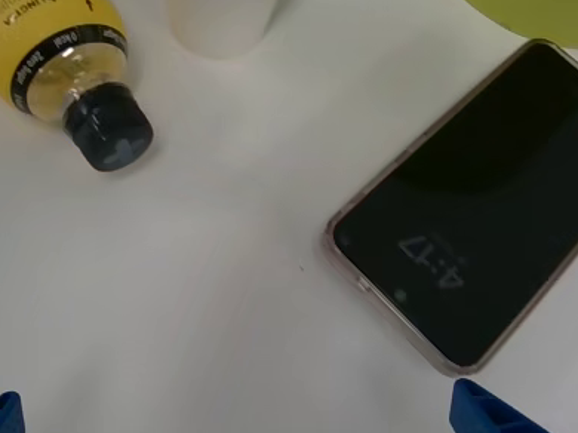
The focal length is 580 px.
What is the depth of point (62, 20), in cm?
22.4
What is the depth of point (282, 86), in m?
0.299
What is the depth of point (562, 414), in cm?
25.0
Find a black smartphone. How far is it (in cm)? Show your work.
Position in the image: (463, 235)
Opposite edges: (425, 132), (562, 269)
Size in the image = √((562 - 425)² + (269 - 132)²) = 194 px
Real size ≈ 7.9 cm
Distance from the camera = focal length · real size / size in the image = 580 · 7.9 / 194 = 23.6 cm
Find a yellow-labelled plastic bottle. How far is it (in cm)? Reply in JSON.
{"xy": [39, 27], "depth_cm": 22.2}
